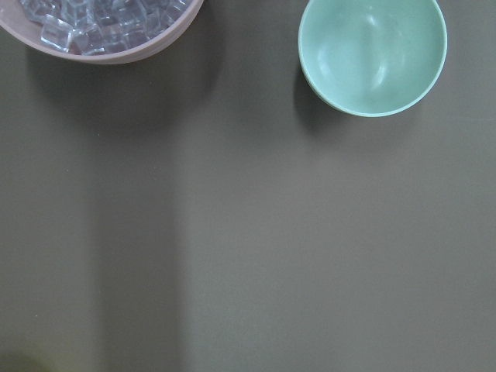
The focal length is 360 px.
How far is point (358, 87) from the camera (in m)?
0.373
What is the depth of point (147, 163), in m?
0.374
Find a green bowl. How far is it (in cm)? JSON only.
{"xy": [373, 54], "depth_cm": 37.1}
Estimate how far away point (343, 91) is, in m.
0.372
